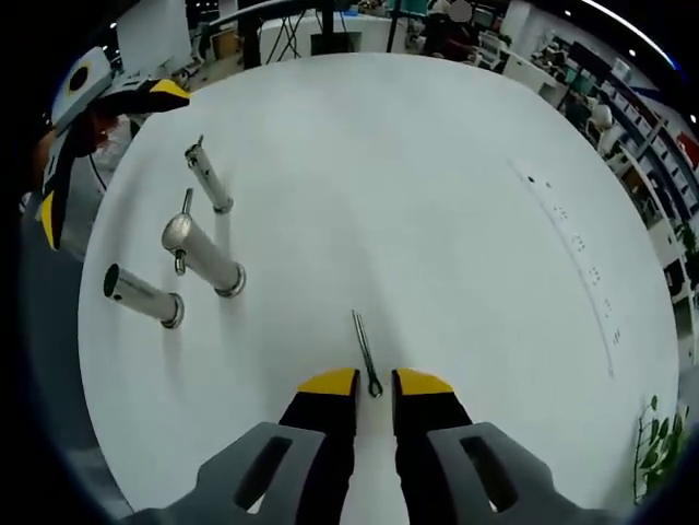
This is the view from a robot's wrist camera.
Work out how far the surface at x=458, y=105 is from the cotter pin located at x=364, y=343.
around 35.9 centimeters
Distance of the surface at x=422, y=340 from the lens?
around 13.4 centimeters
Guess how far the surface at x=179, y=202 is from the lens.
around 16.5 centimeters
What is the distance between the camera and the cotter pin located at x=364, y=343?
around 13.1 centimeters
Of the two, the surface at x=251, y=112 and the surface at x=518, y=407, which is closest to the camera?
the surface at x=518, y=407
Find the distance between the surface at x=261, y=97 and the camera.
around 24.9 centimeters
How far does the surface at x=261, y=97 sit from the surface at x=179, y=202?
around 20.7 centimeters
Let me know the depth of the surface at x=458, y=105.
around 27.3 centimeters
